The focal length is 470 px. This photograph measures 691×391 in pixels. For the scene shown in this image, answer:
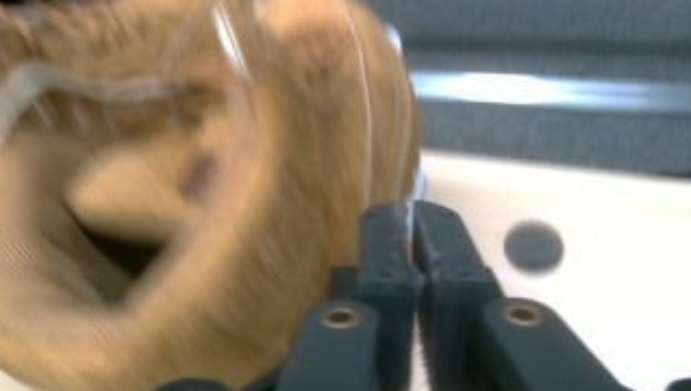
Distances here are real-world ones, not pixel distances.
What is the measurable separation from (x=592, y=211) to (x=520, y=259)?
3.06 inches

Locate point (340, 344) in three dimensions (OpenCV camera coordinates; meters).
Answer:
(-0.001, 0.020, 0.064)

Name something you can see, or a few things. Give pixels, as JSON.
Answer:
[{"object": "blurred tan boot", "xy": [168, 187]}]

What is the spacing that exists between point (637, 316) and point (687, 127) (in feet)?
3.358

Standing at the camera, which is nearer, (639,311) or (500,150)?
(639,311)

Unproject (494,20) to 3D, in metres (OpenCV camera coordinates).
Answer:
(0.460, -0.539, 1.452)

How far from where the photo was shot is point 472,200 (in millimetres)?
439

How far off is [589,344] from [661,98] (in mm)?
1100

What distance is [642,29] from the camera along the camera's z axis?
131.1cm

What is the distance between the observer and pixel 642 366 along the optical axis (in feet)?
1.105

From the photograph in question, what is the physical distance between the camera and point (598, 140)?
1.166 m

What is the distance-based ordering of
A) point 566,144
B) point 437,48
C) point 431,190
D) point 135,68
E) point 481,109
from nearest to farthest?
point 135,68 → point 431,190 → point 566,144 → point 481,109 → point 437,48

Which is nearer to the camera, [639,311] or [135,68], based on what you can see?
[135,68]

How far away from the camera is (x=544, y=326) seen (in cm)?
6.6

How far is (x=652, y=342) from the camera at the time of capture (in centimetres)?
34.3

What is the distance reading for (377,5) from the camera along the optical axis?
1.609 m

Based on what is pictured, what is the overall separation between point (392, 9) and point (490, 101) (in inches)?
20.09

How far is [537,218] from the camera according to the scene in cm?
41.6
